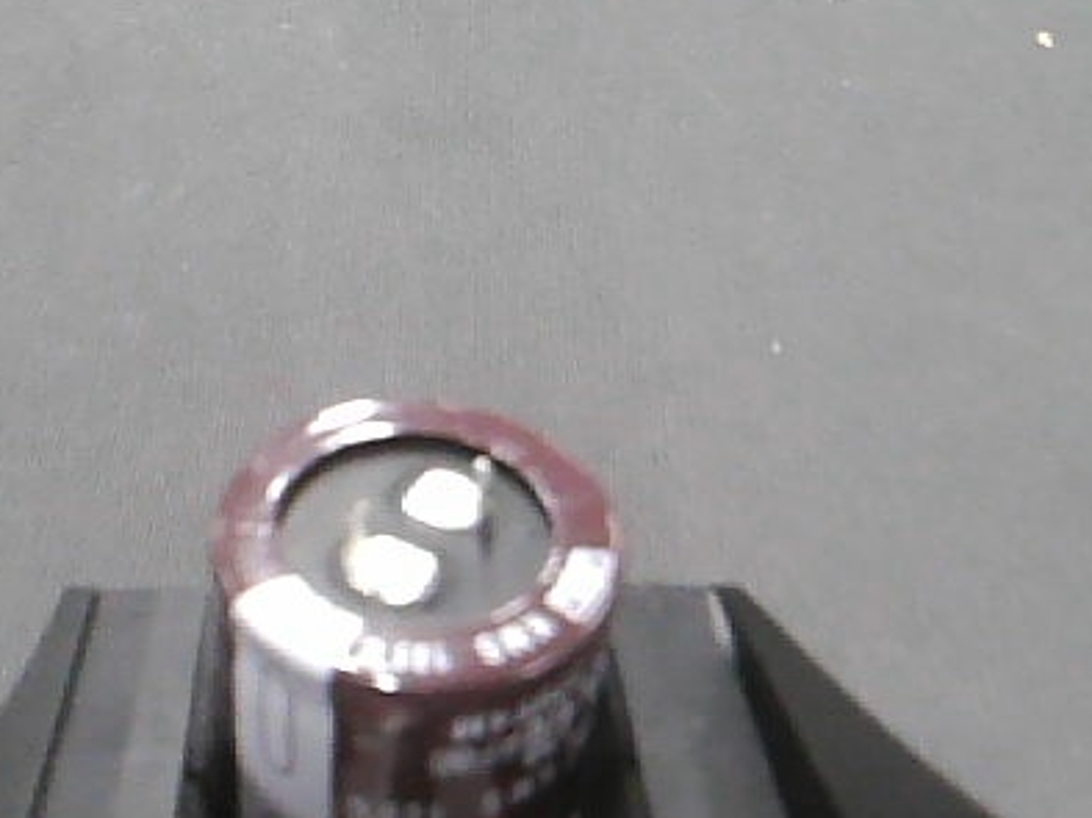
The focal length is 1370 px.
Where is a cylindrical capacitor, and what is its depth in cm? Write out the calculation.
Position in the image: (417, 561)
Edges: (234, 684), (585, 735)
Size in pixels = sqrt((585 - 234)^2 + (735 - 684)^2) = 355 px
Physical size: about 2.4 cm
Distance = focal length * physical size / size in pixels = 1370 * 2.4 / 355 = 9.3 cm
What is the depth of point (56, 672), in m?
0.100
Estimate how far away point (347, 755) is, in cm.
9.2
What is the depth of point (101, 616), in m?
0.105
